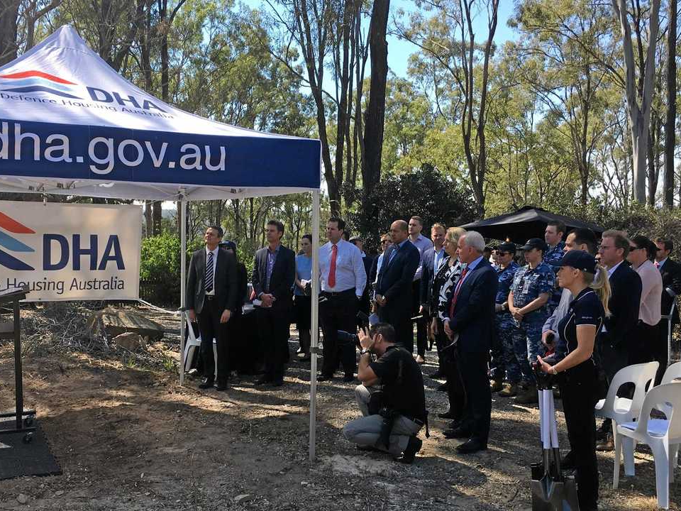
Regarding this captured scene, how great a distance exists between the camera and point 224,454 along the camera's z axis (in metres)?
4.77

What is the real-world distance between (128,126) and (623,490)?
4.29 m

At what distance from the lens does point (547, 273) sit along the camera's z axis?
606 centimetres

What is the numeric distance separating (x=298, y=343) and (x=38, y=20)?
878cm

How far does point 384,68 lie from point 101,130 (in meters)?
13.2

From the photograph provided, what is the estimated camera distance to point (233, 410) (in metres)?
5.99

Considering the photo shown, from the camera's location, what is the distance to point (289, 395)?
261 inches

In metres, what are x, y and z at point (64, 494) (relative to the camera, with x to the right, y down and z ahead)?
(-1.84, 1.59, 3.91)

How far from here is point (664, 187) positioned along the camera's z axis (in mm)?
24353

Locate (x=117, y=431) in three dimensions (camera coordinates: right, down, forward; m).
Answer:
(-1.98, 1.56, 5.25)

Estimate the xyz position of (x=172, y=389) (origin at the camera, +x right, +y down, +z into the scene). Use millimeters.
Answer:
(-1886, 1504, 6649)

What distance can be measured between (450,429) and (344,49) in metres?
20.5

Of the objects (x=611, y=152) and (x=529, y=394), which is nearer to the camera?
(x=529, y=394)

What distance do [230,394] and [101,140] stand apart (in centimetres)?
347

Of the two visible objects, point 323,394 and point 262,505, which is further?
point 323,394

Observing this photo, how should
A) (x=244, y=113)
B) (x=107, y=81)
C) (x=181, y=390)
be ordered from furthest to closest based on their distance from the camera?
(x=244, y=113) > (x=181, y=390) > (x=107, y=81)

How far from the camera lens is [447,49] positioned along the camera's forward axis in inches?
1077

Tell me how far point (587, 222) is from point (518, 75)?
18727 mm

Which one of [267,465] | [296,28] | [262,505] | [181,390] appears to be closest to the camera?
[262,505]

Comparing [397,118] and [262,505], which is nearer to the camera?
[262,505]

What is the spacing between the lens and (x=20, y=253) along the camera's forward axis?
602 cm

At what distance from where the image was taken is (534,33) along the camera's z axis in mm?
25137

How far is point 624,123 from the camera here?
33.1m
